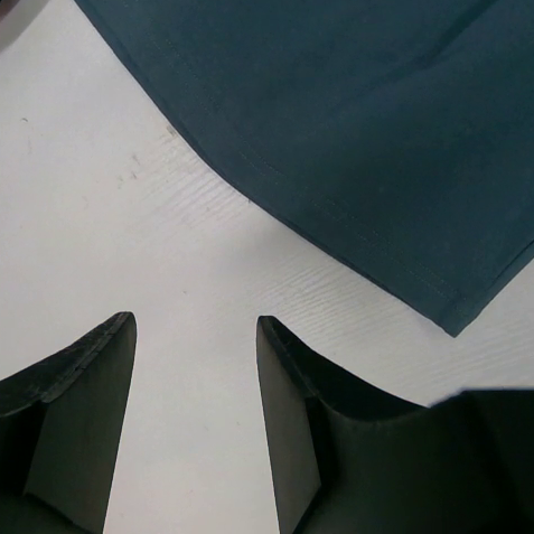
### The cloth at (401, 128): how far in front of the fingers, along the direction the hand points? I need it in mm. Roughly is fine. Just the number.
117

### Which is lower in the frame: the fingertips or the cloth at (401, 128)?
the fingertips

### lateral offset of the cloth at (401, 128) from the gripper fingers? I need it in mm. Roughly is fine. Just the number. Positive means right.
102

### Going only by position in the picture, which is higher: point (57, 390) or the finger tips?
the finger tips

